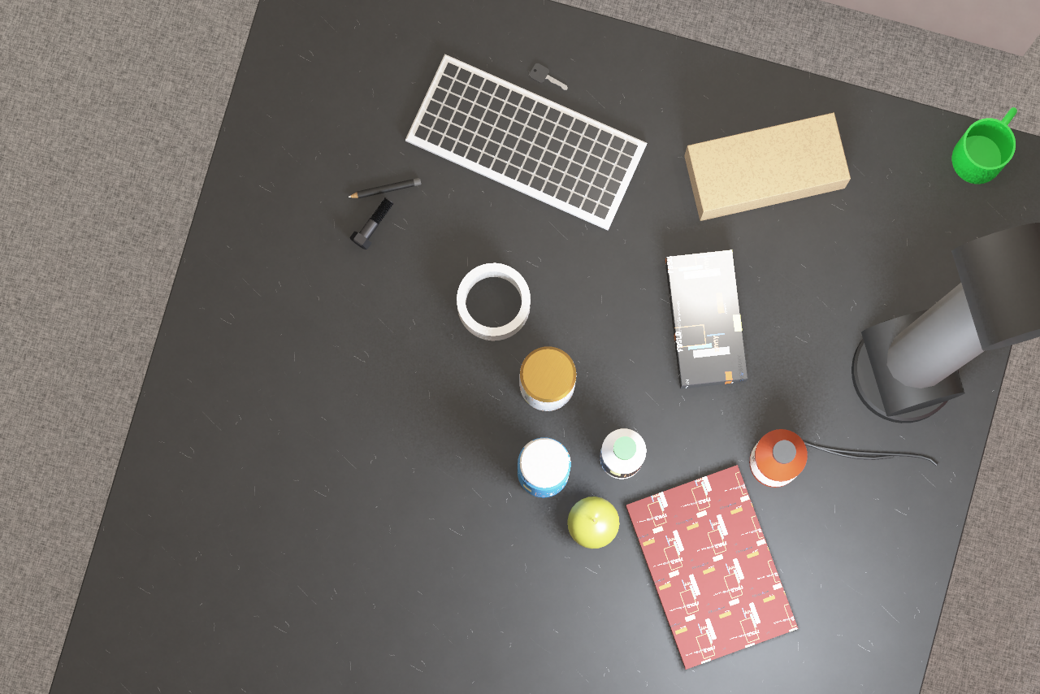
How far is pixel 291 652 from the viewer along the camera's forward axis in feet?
12.817

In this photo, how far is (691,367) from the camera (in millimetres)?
3921

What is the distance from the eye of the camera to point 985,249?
10.606 feet

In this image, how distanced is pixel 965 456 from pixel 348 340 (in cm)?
84.4

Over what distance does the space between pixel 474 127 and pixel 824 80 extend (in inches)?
18.95

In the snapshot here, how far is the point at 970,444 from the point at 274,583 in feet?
3.117

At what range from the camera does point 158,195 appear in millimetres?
4912

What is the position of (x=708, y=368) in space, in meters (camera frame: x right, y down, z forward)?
(0.251, 0.029, 3.921)

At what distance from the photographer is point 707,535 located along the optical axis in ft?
12.836

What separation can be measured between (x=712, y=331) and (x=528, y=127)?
0.373 m

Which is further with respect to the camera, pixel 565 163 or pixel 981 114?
pixel 981 114

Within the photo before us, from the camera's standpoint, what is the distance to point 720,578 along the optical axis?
390.5 cm

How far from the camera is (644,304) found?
3970 millimetres

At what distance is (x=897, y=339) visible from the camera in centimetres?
377.7

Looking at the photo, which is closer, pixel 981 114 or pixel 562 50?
pixel 562 50

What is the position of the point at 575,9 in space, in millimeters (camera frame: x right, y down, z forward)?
(76, -462, 4023)

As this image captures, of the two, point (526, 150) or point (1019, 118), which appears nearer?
point (526, 150)
